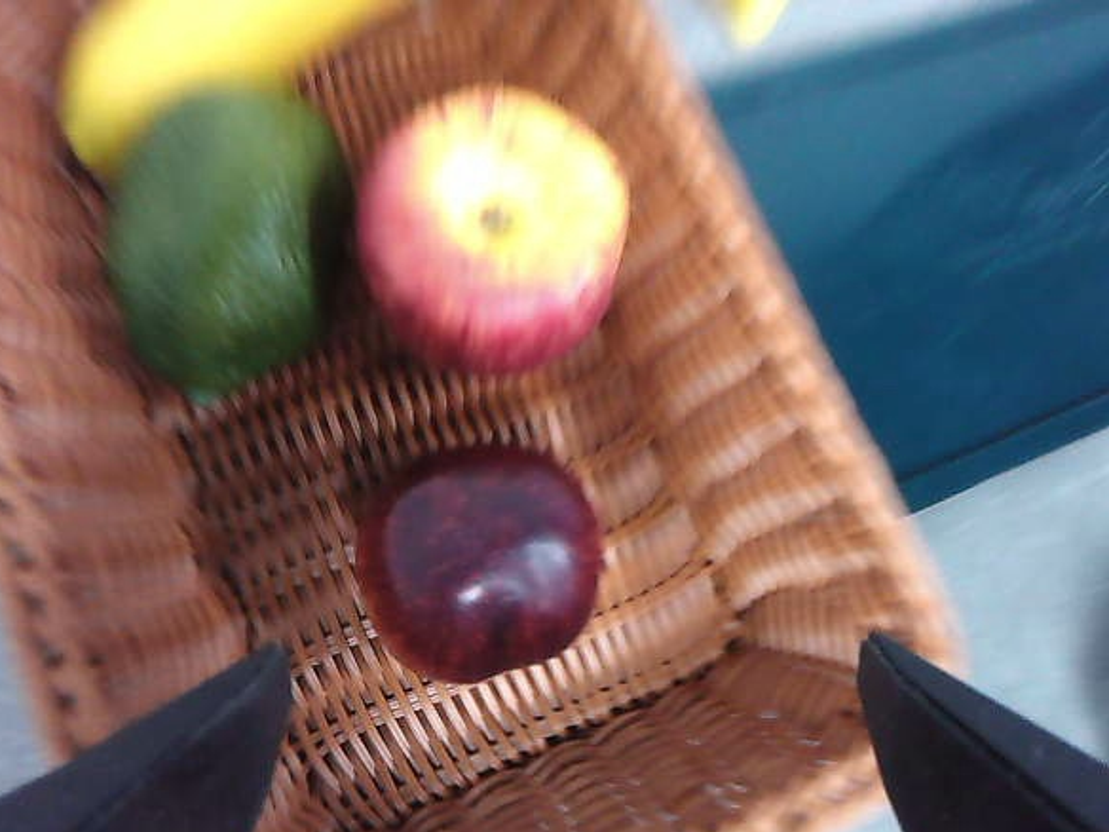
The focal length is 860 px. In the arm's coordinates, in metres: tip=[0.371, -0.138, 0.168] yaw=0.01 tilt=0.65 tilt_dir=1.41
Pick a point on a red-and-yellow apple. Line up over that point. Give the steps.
Red-and-yellow apple: at (494, 198)
Spot straight below the gripper: (525, 685)
Gap right in the image ≈ -0.014 m
Gap up in the image ≈ 0.112 m
Image right, in the arm's axes = (cos(yaw), sin(yaw)) = (cos(0.01), sin(0.01)) = (1.000, 0.010)
Image up, in the arm's axes = (-sin(yaw), cos(yaw)) = (-0.010, 1.000)
Move = gap right * image right + gap up * image up = -0.014 * (1.000, 0.010) + 0.112 * (-0.010, 1.000) = (-0.015, 0.112) m
Target = tip + move = (0.371, -0.138) + (-0.015, 0.112) = (0.356, -0.026) m
Distance to move = sqrt((-0.015)^2 + 0.112^2) = 0.113 m
Lined up before the move (within 0.02 m)? 0.113 >= 0.02, so no
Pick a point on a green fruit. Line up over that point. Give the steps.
Green fruit: at (228, 232)
Spot straight below the gripper: (525, 685)
Gap right in the image ≈ -0.077 m
Gap up in the image ≈ 0.104 m
Image right, in the arm's axes = (cos(yaw), sin(yaw)) = (cos(0.01), sin(0.01)) = (1.000, 0.010)
Image up, in the arm's axes = (-sin(yaw), cos(yaw)) = (-0.010, 1.000)
Move = gap right * image right + gap up * image up = -0.077 * (1.000, 0.010) + 0.104 * (-0.010, 1.000) = (-0.078, 0.103) m
Target = tip + move = (0.371, -0.138) + (-0.078, 0.103) = (0.293, -0.035) m
Distance to move = sqrt((-0.078)^2 + 0.103^2) = 0.129 m
Lined up before the move (within 0.02 m)? 0.129 >= 0.02, so no
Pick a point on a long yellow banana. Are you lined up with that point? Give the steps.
Long yellow banana: at (139, 52)
Spot straight below the gripper: (525, 685)
Gap right in the image ≈ -0.106 m
Gap up in the image ≈ 0.160 m
Image right, in the arm's axes = (cos(yaw), sin(yaw)) = (cos(0.01), sin(0.01)) = (1.000, 0.010)
Image up, in the arm's axes = (-sin(yaw), cos(yaw)) = (-0.010, 1.000)
Move = gap right * image right + gap up * image up = -0.106 * (1.000, 0.010) + 0.160 * (-0.010, 1.000) = (-0.108, 0.159) m
Target = tip + move = (0.371, -0.138) + (-0.108, 0.159) = (0.263, 0.021) m
Distance to move = sqrt((-0.108)^2 + 0.159^2) = 0.192 m
Lined up (within 0.02 m)? 0.192 >= 0.02, so no
